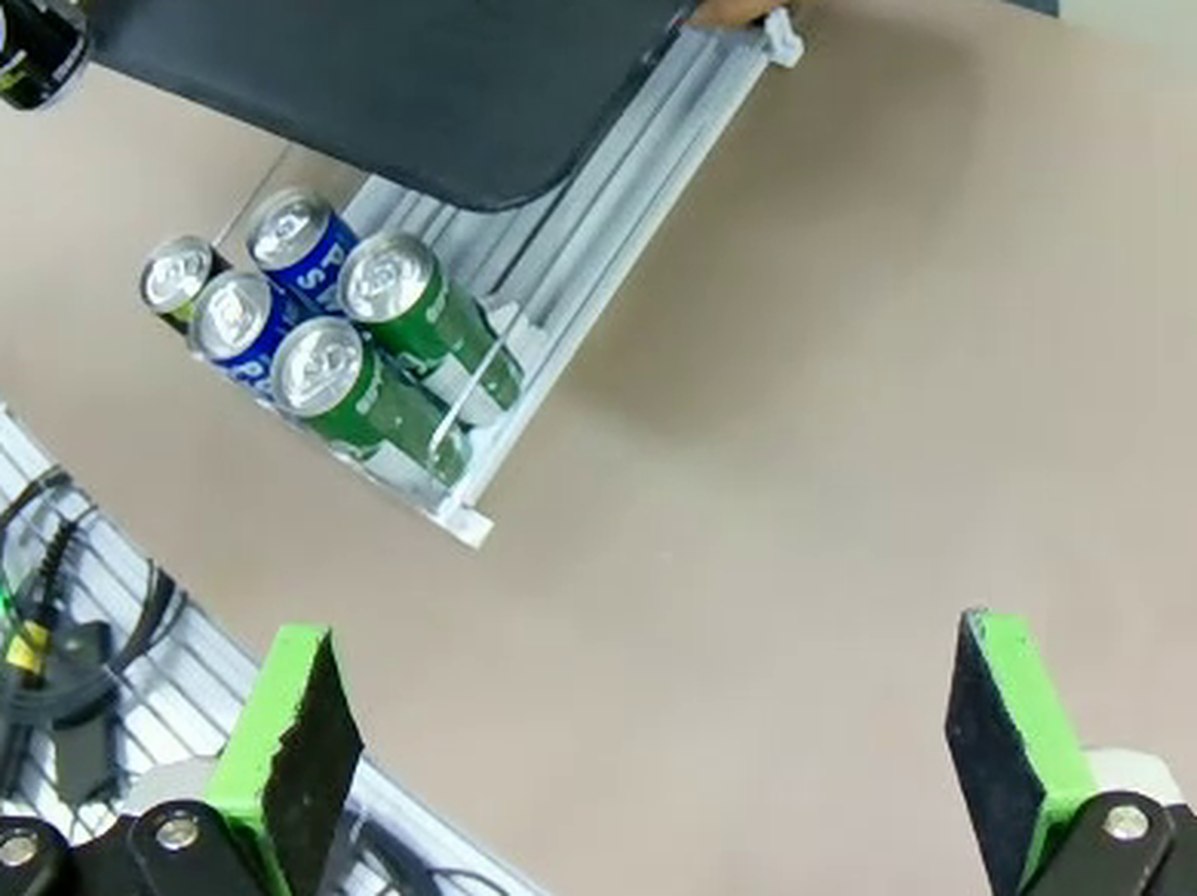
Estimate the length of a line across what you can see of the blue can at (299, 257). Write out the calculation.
Real size ≈ 4.6 cm
Edge pixels: (282, 284), (331, 210)
Apparent size = √((331 - 282)² + (284 - 210)²) = 89 px
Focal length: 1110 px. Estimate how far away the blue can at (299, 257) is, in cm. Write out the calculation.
Depth = focal length · real size / apparent size = 1110 · 4.6 / 89 = 57.4 cm
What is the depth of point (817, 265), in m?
0.636
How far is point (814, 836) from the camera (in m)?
0.487
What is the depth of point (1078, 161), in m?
0.624
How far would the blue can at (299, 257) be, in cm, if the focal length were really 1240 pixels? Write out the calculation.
Depth = focal length · real size / apparent size = 1240 · 4.6 / 89 = 64.1 cm
